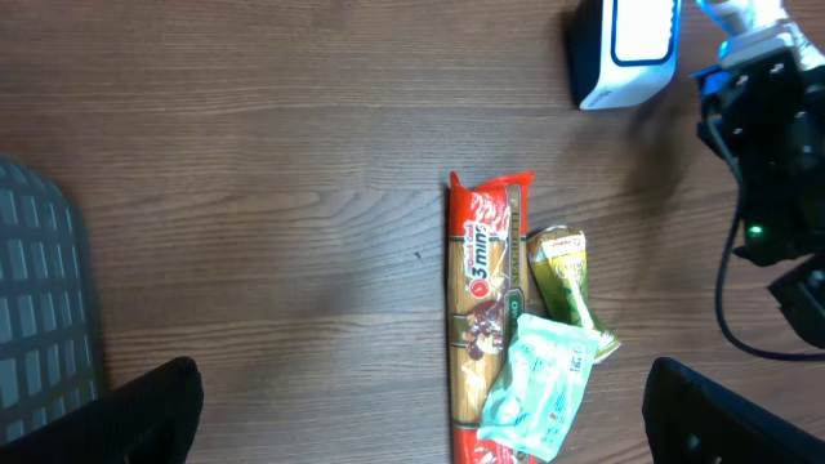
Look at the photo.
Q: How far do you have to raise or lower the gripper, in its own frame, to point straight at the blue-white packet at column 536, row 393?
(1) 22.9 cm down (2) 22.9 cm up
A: 1
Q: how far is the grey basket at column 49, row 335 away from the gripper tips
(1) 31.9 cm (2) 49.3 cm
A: 1
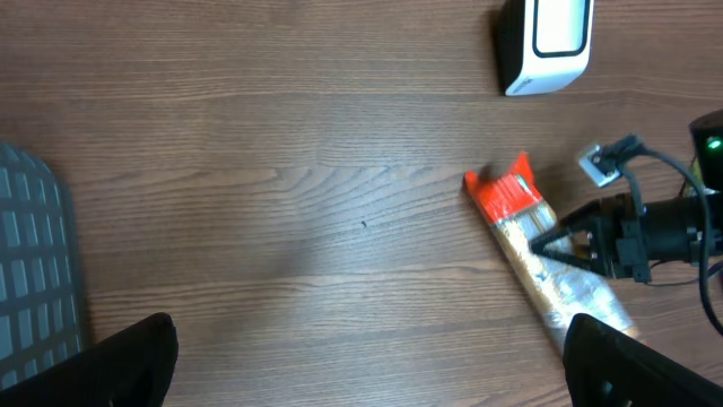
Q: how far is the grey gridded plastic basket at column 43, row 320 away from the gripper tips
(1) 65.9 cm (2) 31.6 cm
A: 2
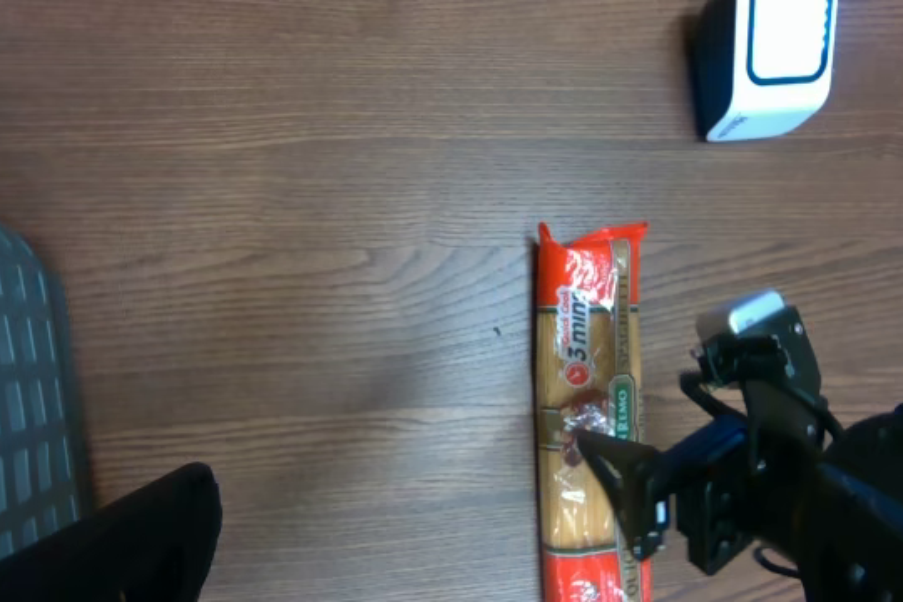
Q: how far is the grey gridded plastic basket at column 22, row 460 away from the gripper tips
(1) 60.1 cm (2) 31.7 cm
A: 2
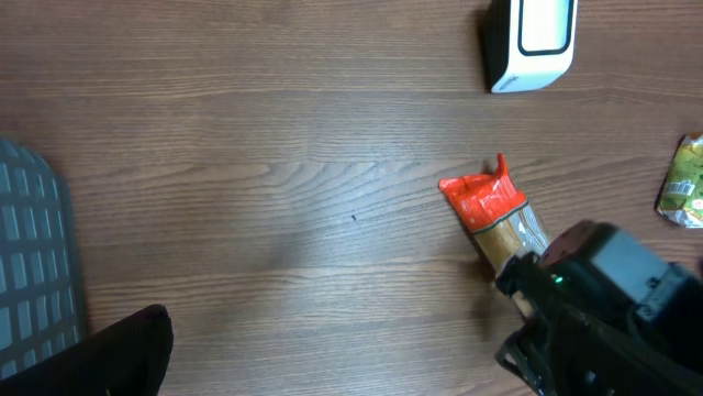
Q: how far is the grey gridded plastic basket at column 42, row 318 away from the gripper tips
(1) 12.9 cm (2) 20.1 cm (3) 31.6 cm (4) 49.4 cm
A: 3
